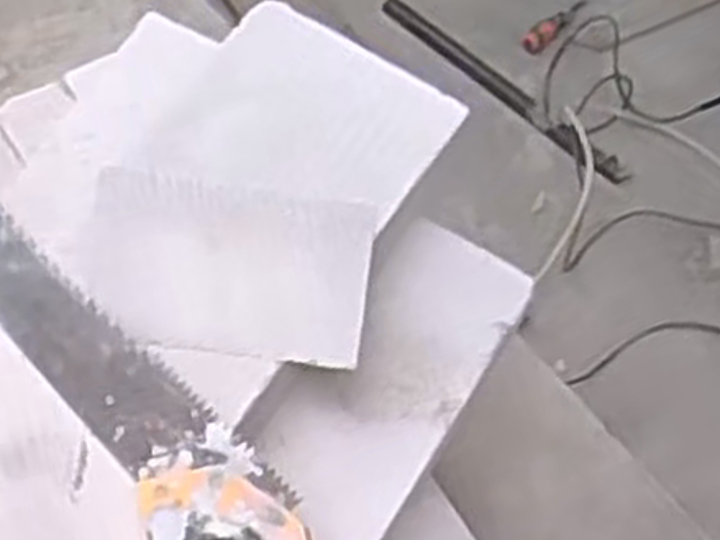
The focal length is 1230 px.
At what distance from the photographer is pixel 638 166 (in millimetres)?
1837

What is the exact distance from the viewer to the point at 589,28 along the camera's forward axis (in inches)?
74.60

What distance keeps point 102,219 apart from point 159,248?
45 millimetres

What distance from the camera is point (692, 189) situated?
1.827 m

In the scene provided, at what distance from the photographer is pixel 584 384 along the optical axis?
175.2 centimetres

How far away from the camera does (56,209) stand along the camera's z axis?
92.7 centimetres

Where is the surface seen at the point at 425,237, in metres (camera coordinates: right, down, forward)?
(0.051, -0.025, 0.977)

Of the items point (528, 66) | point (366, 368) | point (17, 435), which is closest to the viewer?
point (17, 435)

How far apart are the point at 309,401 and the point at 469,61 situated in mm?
1113

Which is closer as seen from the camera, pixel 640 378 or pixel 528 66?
pixel 640 378

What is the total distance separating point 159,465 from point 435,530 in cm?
26.6

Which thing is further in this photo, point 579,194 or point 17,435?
point 579,194

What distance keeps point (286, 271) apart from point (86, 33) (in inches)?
32.85

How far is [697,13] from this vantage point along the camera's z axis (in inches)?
77.97

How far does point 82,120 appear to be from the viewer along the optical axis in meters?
1.029

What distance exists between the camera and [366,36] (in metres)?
1.963

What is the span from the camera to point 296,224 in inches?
33.56

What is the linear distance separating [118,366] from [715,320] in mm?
1143

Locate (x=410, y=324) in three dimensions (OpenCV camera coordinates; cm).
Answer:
(3.9, 4.2, 95.2)

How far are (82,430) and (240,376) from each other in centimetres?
11.4

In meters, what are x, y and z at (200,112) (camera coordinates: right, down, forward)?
(-0.126, -0.123, 0.976)

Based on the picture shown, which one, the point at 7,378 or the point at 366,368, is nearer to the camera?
the point at 7,378

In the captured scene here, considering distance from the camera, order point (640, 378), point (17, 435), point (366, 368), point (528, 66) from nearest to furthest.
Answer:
1. point (17, 435)
2. point (366, 368)
3. point (640, 378)
4. point (528, 66)
